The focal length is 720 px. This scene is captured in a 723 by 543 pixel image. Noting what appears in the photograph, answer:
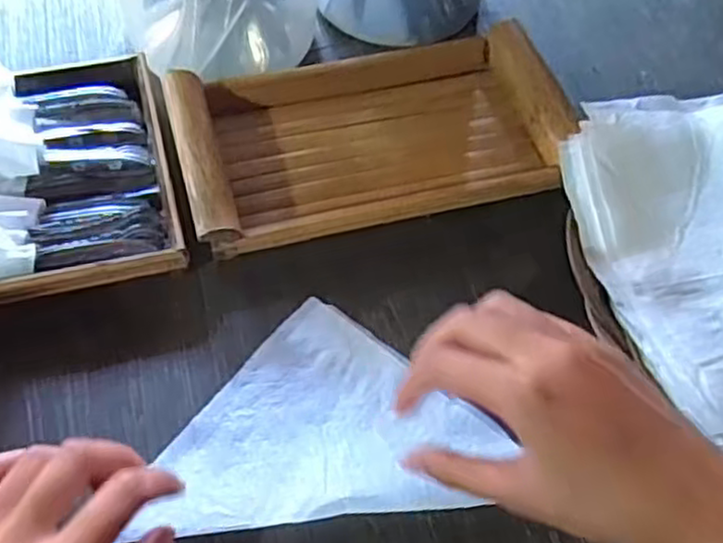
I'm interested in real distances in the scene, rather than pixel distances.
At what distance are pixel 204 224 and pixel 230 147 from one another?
0.256 ft

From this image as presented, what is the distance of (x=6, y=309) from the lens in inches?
15.12

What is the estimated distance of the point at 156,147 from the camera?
1.380ft

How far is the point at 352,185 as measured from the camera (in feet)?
1.493

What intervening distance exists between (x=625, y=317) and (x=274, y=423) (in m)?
0.194

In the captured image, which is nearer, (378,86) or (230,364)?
(230,364)

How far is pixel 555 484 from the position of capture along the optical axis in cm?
30.4

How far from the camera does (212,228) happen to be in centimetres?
39.5

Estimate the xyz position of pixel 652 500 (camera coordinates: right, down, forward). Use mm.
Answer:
(108, 86, 288)

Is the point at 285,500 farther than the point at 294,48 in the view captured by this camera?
No

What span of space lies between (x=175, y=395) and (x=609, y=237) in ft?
0.840

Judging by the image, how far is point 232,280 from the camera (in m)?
0.415

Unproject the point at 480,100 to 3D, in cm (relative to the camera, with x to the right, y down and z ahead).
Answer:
(8.1, -11.9, 51.3)

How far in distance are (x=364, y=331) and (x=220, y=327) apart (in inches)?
3.20

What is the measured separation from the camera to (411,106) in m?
0.504

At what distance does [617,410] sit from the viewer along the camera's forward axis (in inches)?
11.55

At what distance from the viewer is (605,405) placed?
0.959 feet

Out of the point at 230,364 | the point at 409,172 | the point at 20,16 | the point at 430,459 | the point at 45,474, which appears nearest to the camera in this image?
the point at 45,474

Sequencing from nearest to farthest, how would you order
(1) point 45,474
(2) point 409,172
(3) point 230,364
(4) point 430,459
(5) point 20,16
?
(1) point 45,474 < (4) point 430,459 < (3) point 230,364 < (2) point 409,172 < (5) point 20,16

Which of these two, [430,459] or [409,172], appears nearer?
[430,459]

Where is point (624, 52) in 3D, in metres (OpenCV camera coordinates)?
(0.192, -0.163, 0.560)

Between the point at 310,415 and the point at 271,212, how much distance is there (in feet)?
0.417

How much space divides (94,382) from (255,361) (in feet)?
0.288
